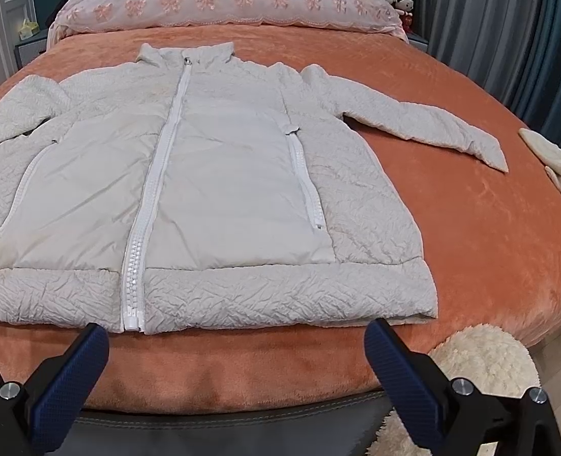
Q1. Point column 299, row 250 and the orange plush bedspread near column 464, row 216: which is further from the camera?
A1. the orange plush bedspread near column 464, row 216

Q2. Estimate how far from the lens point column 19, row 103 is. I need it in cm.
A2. 39.3 centimeters

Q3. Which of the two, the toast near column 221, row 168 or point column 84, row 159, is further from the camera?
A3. no toast in this image

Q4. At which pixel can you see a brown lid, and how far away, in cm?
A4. brown lid not visible

